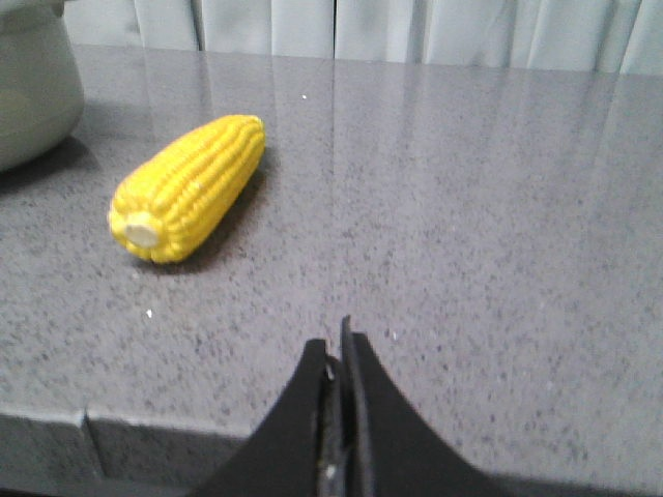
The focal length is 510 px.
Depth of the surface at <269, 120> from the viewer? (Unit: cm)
49.0 centimetres

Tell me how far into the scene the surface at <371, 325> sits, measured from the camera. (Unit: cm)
23.8 centimetres

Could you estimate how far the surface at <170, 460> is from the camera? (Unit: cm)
19.6 centimetres

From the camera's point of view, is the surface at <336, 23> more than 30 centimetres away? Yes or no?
yes

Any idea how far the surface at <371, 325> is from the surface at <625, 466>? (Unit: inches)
4.3 inches

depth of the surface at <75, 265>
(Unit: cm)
27.5 centimetres

